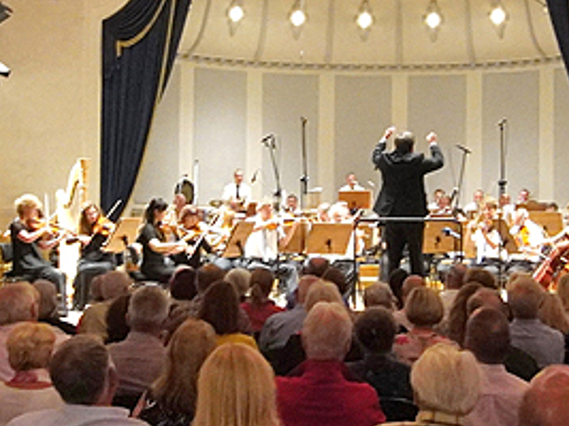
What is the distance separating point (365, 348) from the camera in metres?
4.90

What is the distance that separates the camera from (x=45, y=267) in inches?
498

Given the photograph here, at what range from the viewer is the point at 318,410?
13.4 ft

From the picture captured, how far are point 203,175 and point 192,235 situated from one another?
516 cm

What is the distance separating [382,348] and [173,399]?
90cm

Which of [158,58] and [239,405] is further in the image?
[158,58]

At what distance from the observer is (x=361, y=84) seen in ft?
62.5

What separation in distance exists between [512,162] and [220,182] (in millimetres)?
3524

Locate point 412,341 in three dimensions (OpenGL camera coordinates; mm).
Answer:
(465, -468, -5559)

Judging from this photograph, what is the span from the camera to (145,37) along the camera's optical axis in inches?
626

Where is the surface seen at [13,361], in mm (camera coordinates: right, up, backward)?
(-750, -413, -4347)

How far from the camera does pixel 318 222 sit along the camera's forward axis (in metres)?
13.8

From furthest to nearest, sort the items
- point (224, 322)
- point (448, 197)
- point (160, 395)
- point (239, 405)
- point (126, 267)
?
1. point (448, 197)
2. point (126, 267)
3. point (224, 322)
4. point (160, 395)
5. point (239, 405)

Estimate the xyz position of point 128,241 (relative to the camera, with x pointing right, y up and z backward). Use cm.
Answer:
(-135, -25, -1355)

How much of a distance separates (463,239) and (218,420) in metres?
11.5

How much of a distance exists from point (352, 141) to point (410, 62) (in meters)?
1.21

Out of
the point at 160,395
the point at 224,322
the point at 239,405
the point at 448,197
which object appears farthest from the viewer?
the point at 448,197

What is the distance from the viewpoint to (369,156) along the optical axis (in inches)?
754

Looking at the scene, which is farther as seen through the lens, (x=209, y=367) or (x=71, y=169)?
(x=71, y=169)

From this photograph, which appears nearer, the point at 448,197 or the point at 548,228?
the point at 548,228

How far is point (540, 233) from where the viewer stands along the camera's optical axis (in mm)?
14180

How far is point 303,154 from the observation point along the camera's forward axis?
18.3m

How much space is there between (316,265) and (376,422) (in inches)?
155
